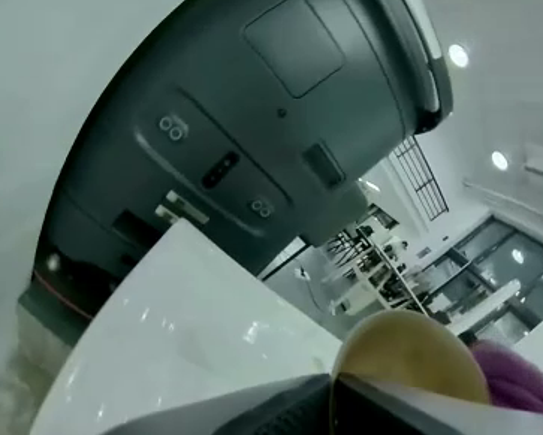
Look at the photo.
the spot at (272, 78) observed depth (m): 0.38
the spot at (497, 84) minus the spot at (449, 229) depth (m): -2.05
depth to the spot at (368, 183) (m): 5.29
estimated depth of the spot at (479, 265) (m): 3.58
